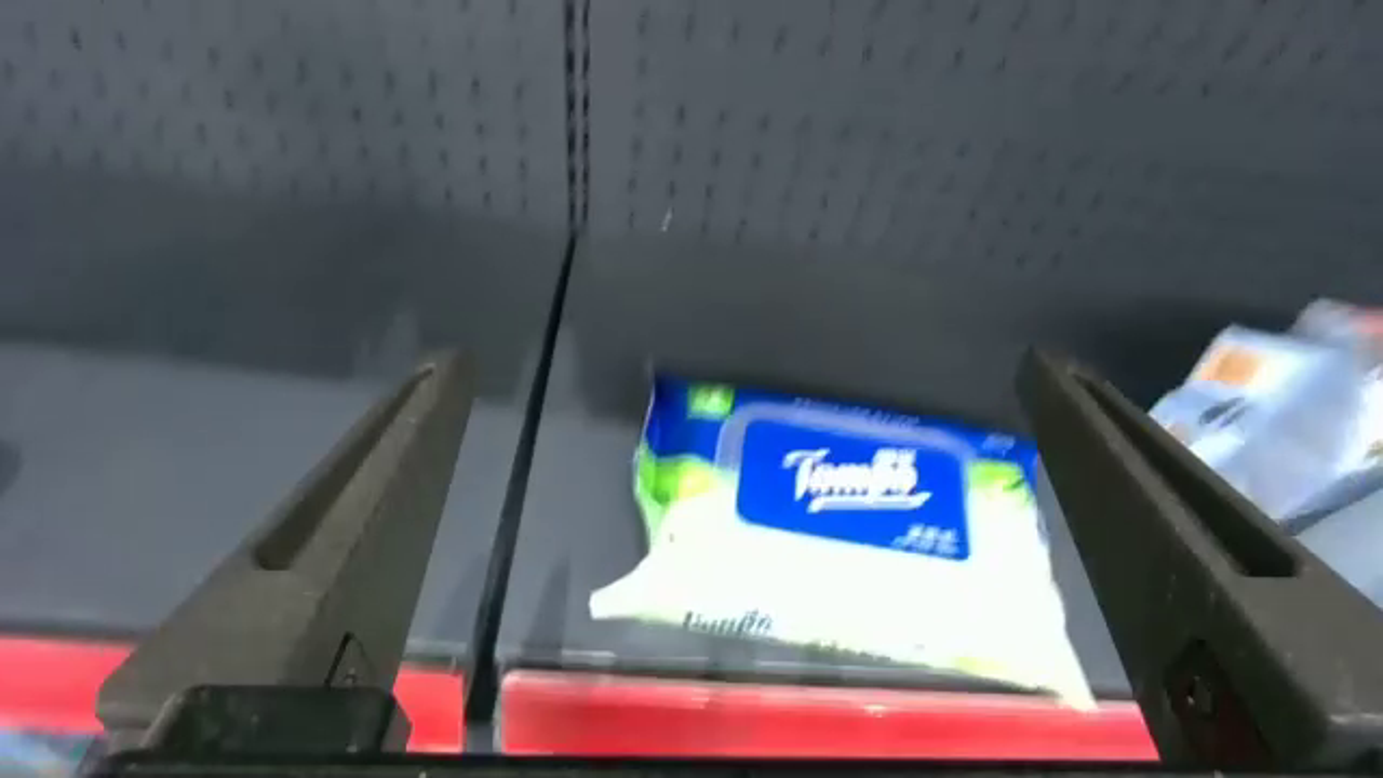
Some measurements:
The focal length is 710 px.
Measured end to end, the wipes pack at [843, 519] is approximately 6.9 in.
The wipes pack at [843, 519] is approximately 4.3 in in width.
